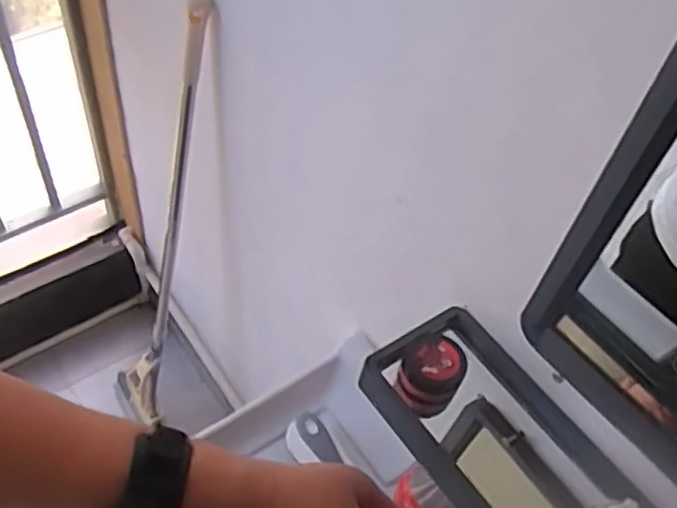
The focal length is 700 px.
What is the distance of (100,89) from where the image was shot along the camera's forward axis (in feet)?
5.028

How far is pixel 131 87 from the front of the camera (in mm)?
1524

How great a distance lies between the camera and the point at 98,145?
5.366ft

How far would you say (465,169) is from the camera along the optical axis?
1.374 metres

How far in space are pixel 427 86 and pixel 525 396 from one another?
29.89 inches

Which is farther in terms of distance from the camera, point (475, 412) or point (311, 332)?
point (311, 332)

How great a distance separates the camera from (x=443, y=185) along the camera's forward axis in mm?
1408

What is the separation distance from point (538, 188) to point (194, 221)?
2.282 feet

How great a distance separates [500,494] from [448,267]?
0.746m

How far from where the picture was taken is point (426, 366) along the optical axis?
632 mm

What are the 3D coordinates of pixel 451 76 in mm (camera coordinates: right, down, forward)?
(195, -311, 1262)

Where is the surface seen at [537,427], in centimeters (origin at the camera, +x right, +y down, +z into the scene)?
(19.5, 17.1, 71.6)

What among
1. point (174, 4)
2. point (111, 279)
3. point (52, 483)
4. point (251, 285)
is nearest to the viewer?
point (52, 483)

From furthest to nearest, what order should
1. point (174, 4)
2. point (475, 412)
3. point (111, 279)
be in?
1. point (111, 279)
2. point (174, 4)
3. point (475, 412)

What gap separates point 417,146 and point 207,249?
496 mm

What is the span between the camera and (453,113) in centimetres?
132.5

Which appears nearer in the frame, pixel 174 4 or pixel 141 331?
pixel 174 4

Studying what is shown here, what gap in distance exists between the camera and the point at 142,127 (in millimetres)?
1578

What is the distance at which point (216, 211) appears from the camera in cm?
151.9

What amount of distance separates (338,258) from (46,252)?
737 millimetres

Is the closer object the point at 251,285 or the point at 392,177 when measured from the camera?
the point at 392,177

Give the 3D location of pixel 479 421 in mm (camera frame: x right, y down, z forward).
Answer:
(146, 175, 751)

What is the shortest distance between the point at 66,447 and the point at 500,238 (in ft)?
3.783
